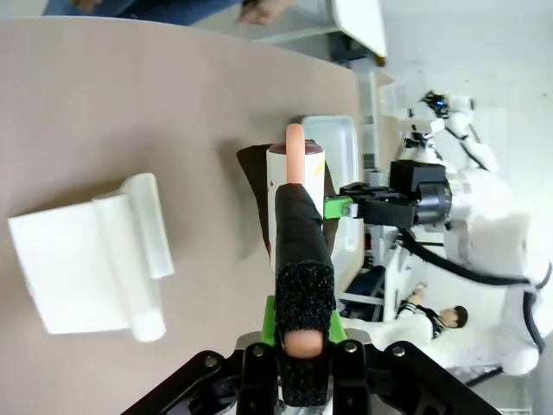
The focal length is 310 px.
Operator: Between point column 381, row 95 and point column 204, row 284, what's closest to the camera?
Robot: point column 204, row 284
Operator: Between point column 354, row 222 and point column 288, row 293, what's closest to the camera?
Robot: point column 288, row 293
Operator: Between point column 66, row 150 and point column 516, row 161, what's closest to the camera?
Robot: point column 66, row 150
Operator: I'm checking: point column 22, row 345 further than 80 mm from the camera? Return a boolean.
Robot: true
